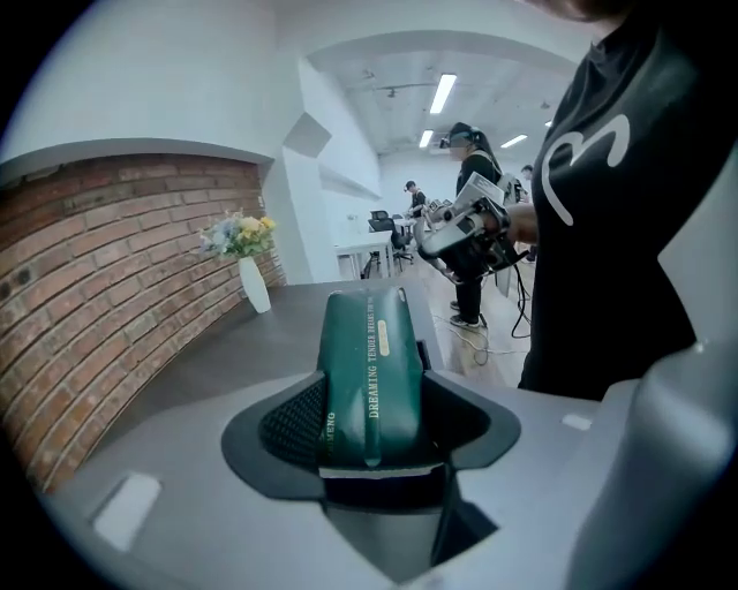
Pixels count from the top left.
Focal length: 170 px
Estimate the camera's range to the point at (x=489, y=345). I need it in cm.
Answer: 111.7
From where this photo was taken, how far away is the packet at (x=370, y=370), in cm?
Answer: 8.7
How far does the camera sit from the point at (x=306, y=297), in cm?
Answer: 64.0
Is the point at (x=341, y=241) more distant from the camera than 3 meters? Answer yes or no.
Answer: No.
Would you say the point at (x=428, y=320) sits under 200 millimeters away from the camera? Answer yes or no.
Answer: No.
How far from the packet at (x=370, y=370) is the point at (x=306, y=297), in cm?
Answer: 60.6
